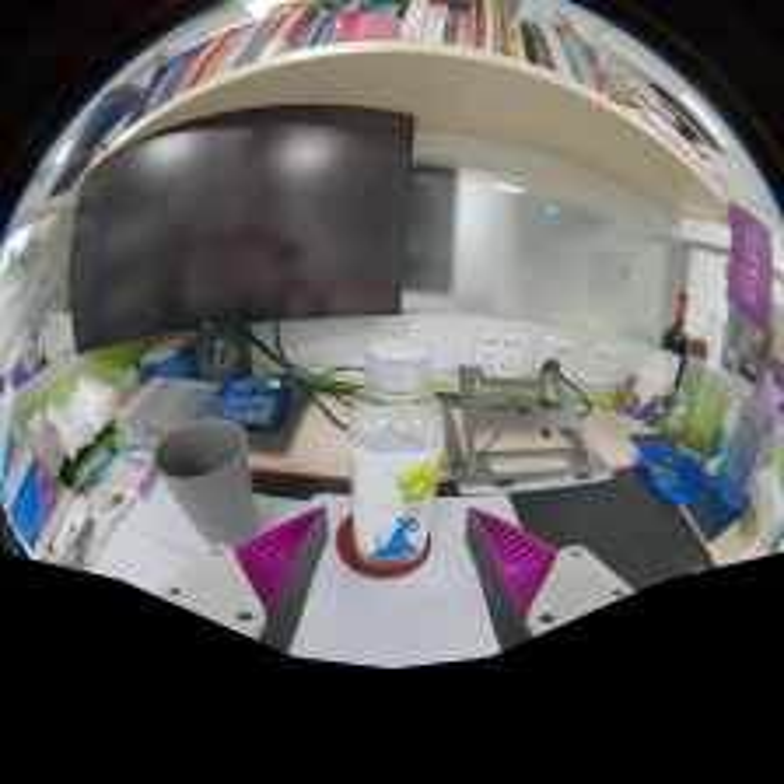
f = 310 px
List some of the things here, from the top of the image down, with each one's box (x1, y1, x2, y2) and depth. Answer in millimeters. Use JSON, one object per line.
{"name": "clear plastic bottle", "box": [350, 340, 444, 567], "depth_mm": 169}
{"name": "gray laptop stand", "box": [444, 368, 612, 494], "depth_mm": 514}
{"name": "blue snack package", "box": [217, 374, 290, 427], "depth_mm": 404}
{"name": "clear plastic box", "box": [116, 378, 220, 444], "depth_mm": 337}
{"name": "gray cup", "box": [154, 420, 259, 550], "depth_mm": 243}
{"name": "white paper sheet", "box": [290, 494, 518, 668], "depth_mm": 189}
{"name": "red round coaster", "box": [336, 514, 430, 578], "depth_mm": 254}

